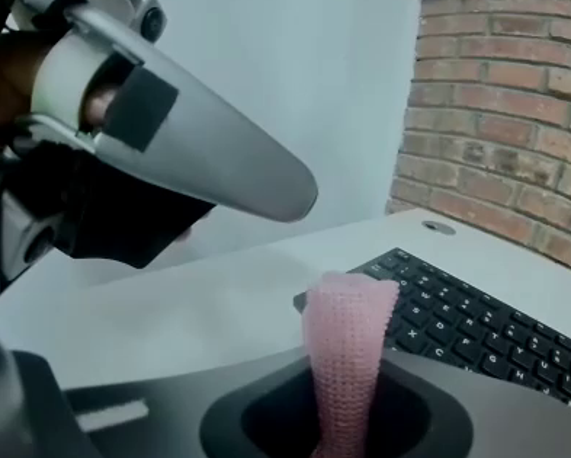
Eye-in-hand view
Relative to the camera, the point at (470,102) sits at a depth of 12.2 in.
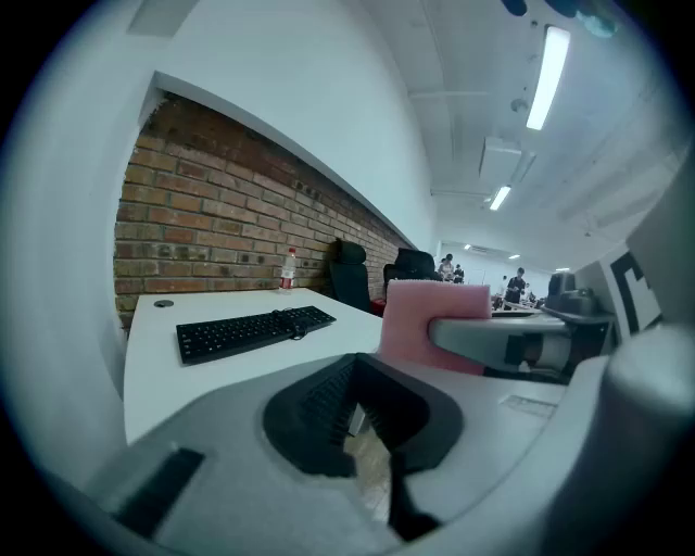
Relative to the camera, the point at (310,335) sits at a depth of 17.8 in.
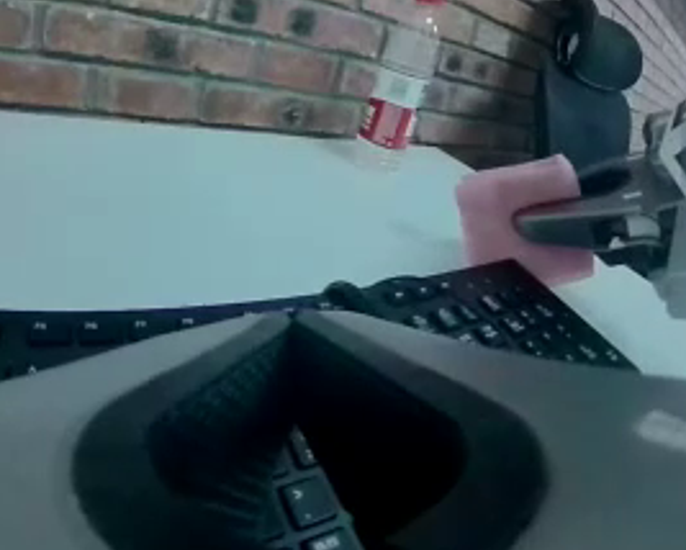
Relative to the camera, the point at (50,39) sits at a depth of 10.4 in.
